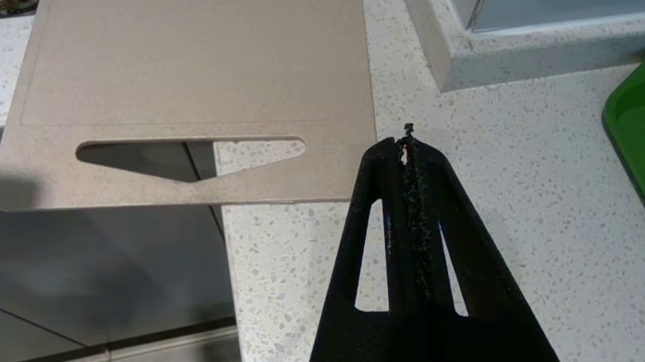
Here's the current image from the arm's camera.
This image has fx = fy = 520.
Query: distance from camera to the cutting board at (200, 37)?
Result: ~39.7 cm.
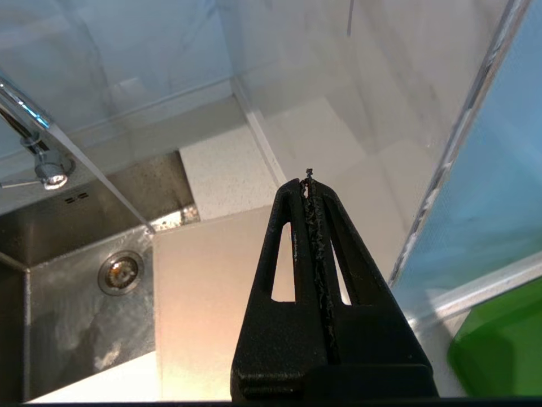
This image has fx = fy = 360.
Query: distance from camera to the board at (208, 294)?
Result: ~61.8 cm.
